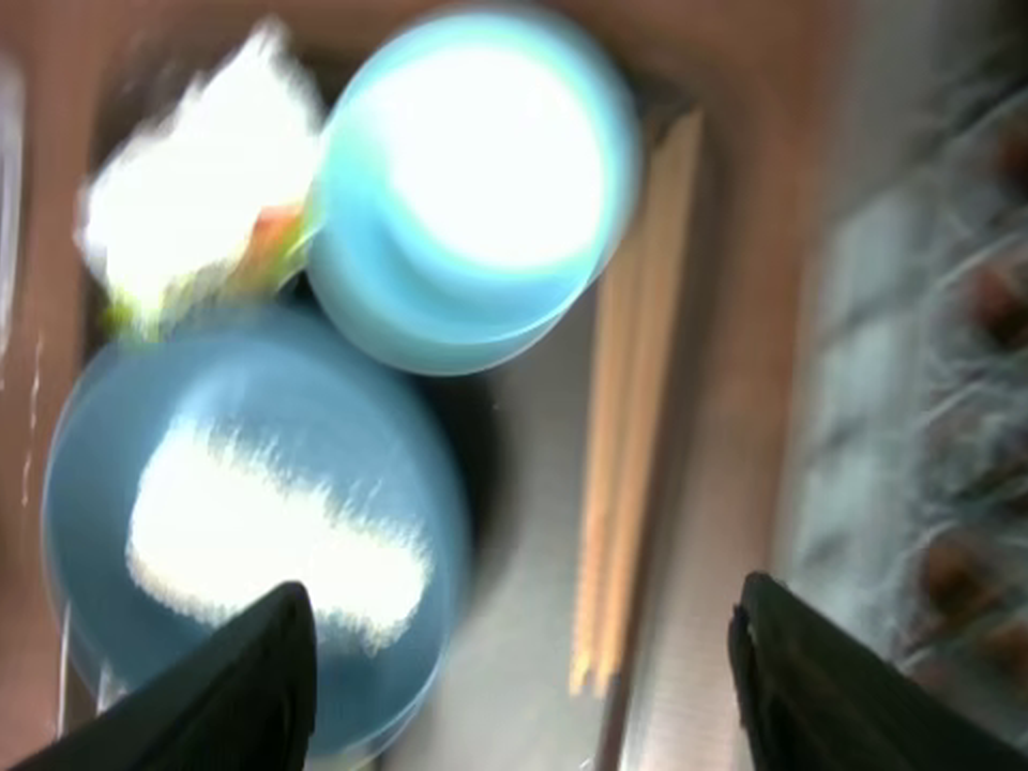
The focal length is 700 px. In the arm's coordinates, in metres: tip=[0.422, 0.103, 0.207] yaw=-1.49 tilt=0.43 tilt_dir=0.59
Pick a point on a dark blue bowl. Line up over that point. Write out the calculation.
Dark blue bowl: at (258, 373)
Where the gripper would land: (621, 436)
Error right in the picture ≈ -0.172 m
Error up in the picture ≈ 0.025 m
Picture right, in the arm's axes = (cos(yaw), sin(yaw)) = (cos(-1.49), sin(-1.49)) = (0.081, -0.997)
Picture up, in the arm's axes = (-sin(yaw), cos(yaw)) = (0.997, 0.081)
Move = error right · picture right + error up · picture up = -0.172 · (0.081, -0.997) + 0.025 · (0.997, 0.081) = (0.011, 0.174) m
New position = tip + move = (0.422, 0.103) + (0.011, 0.174) = (0.433, 0.277) m
Distance to move = √(0.011² + 0.174²) = 0.174 m
Lined up before the move (within 0.02 m)? 0.174 ≥ 0.02, so no
